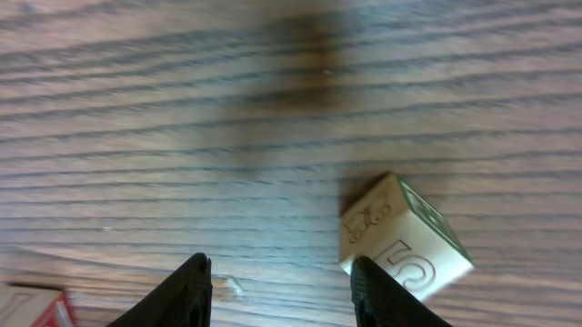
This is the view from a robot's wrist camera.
in gripper frame, up/down to the wooden block at (395, 231)? Say it as you would aloud.

up by one centimetre

how much to nudge the hand left or right for the wooden block at (395, 231)
Say it as you would aloud.

right by three centimetres

